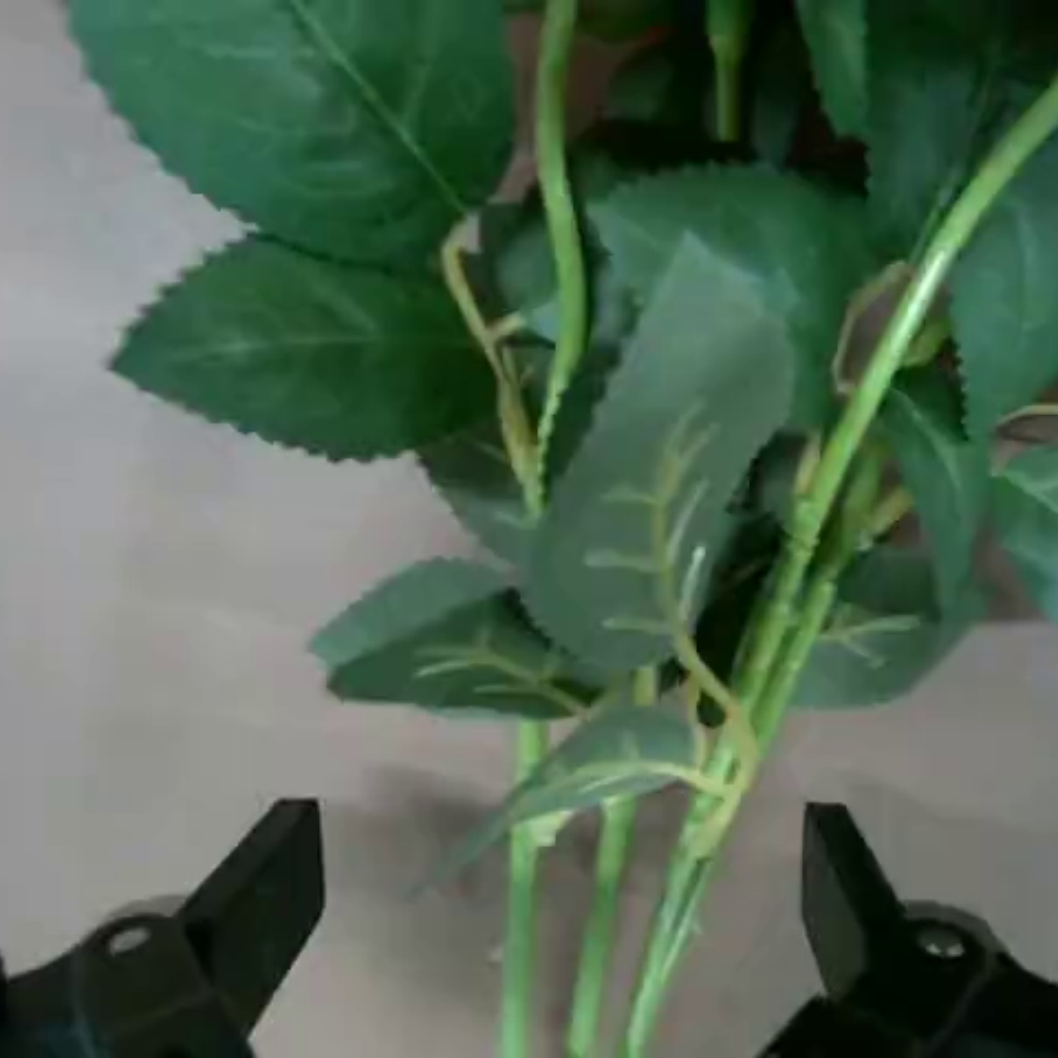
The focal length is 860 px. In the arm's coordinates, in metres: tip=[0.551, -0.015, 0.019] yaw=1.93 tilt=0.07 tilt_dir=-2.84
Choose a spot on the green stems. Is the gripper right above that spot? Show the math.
Green stems: pixel (605, 913)
Spot straight below the gripper: (566, 818)
Error right in the picture ~ 0.006 m
Error up in the picture ~ -0.026 m
Picture right, in the arm's axes = (cos(yaw), sin(yaw)) = (cos(1.93), sin(1.93)) = (-0.352, 0.936)
Picture up, in the arm's axes = (-sin(yaw), cos(yaw)) = (-0.936, -0.352)
Move = error right * picture right + error up * picture up = 0.006 * (-0.352, 0.936) + (-0.026) * (-0.936, -0.352) = (0.022, 0.015) m
New position = tip + move = (0.551, -0.015) + (0.022, 0.015) = (0.573, 0.000) m
Length of the move = sqrt(0.022**2 + 0.015**2) = 0.027 m
Lined up (within 0.02 m)? 0.027 >= 0.02, so no
